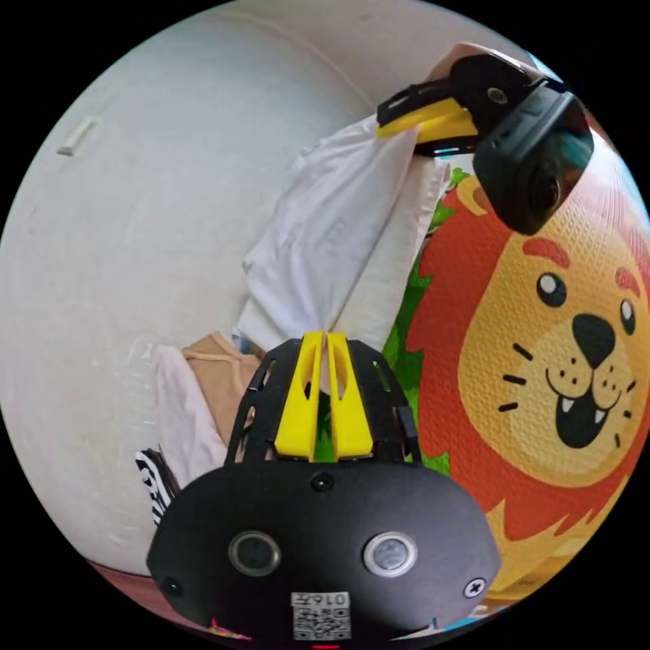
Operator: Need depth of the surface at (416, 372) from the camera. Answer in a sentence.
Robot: From the lens, the surface at (416, 372) is about 27.5 cm away.
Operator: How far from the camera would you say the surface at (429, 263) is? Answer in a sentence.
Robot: The estimated depth of the surface at (429, 263) from the camera is 29.4 cm.
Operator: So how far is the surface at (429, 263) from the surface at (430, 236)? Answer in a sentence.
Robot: The distance from the surface at (429, 263) to the surface at (430, 236) is 6.1 cm.
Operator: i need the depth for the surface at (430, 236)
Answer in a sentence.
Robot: The camera is separated from the surface at (430, 236) by 30.1 cm.
